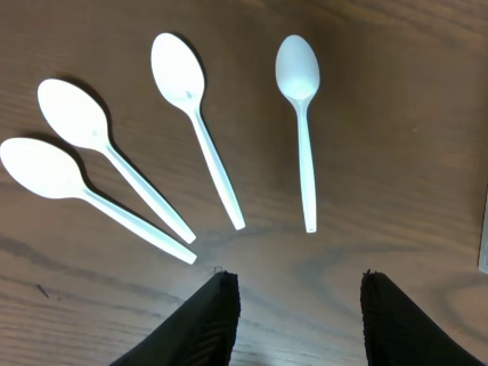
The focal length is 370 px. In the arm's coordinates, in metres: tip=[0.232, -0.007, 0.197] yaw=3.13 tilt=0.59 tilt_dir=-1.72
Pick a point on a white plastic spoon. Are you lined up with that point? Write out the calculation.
White plastic spoon: at (73, 113)
Where the gripper would land: (269, 235)
Error right in the image ≈ -0.158 m
Error up in the image ≈ 0.095 m
Image right, in the arm's axes = (cos(yaw), sin(yaw)) = (cos(3.13), sin(3.13)) = (-1.000, 0.012)
Image up, in the arm's axes = (-sin(yaw), cos(yaw)) = (-0.012, -1.000)
Move = error right × image right + error up × image up = -0.158 × (-1.000, 0.012) + 0.095 × (-0.012, -1.000) = (0.157, -0.097) m
Target = tip + move = (0.232, -0.007) + (0.157, -0.097) = (0.389, -0.104) m
Distance to move = √(0.157² + (-0.097)²) = 0.185 m
Lined up (within 0.02 m)? 0.185 ≥ 0.02, so no
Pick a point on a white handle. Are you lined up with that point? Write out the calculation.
White handle: at (137, 225)
Where the gripper would land: (269, 235)
Error right in the image ≈ -0.104 m
Error up in the image ≈ 0.008 m
Image right, in the arm's axes = (cos(yaw), sin(yaw)) = (cos(3.13), sin(3.13)) = (-1.000, 0.012)
Image up, in the arm's axes = (-sin(yaw), cos(yaw)) = (-0.012, -1.000)
Move = error right × image right + error up × image up = -0.104 × (-1.000, 0.012) + 0.008 × (-0.012, -1.000) = (0.104, -0.009) m
Target = tip + move = (0.232, -0.007) + (0.104, -0.009) = (0.336, -0.016) m
Distance to move = √(0.104² + (-0.009)²) = 0.104 m
Lined up (within 0.02 m)? 0.104 ≥ 0.02, so no
